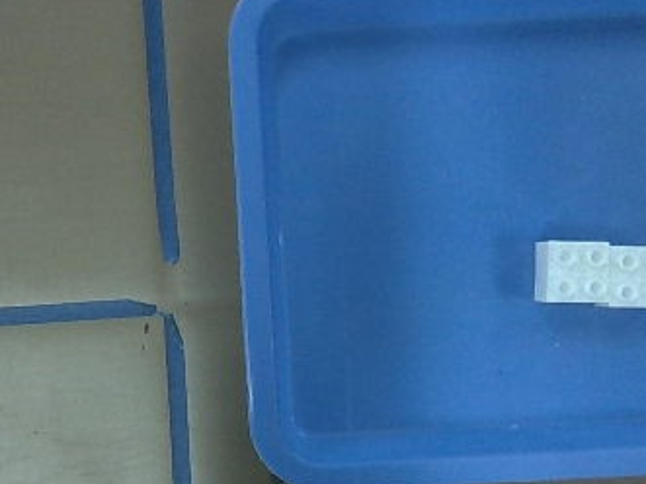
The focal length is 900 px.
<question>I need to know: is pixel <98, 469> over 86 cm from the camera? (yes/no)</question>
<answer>no</answer>
